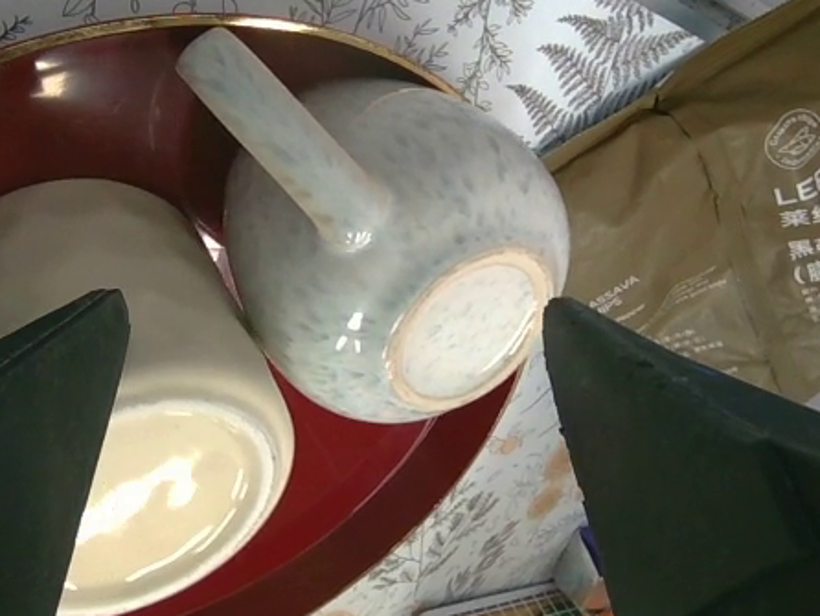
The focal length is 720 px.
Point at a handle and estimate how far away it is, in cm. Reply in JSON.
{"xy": [342, 199], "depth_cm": 16.2}
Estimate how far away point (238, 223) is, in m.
0.19
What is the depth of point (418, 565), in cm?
42.2
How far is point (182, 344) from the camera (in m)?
0.16
